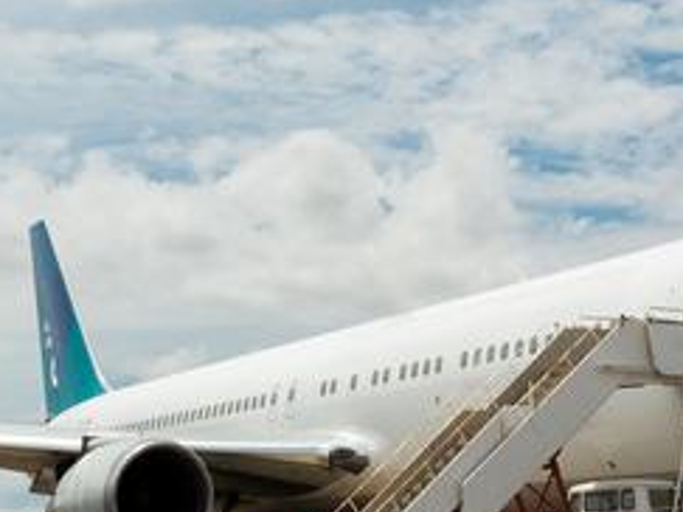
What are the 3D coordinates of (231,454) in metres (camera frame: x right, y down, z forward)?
(-1.47, 2.66, 23.62)

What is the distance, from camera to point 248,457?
938 inches

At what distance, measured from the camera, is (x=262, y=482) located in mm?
25060

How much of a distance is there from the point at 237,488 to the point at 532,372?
8242mm

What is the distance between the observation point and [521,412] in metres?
18.1

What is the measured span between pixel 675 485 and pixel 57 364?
72.5 ft

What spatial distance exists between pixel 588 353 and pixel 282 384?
9.88m

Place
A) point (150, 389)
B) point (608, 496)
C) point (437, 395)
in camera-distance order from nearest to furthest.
point (608, 496), point (437, 395), point (150, 389)

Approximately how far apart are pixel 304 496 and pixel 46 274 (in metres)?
15.0

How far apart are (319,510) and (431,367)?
14.7ft

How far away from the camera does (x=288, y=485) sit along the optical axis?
24.9 m

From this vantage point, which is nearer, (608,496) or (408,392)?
(608,496)

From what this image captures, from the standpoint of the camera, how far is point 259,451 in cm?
2379

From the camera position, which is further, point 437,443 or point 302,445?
point 302,445

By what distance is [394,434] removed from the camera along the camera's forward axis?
76.3 feet

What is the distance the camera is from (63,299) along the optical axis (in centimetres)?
3803

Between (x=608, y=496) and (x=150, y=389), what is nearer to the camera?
(x=608, y=496)

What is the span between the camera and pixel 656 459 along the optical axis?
61.5 ft

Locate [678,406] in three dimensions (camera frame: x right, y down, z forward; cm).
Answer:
(345, 155, 1844)

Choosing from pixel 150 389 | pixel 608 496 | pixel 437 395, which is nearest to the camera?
pixel 608 496

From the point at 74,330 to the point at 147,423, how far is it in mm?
6307

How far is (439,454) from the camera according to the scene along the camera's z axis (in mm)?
18785

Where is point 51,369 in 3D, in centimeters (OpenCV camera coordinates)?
(-640, 252, 3872)
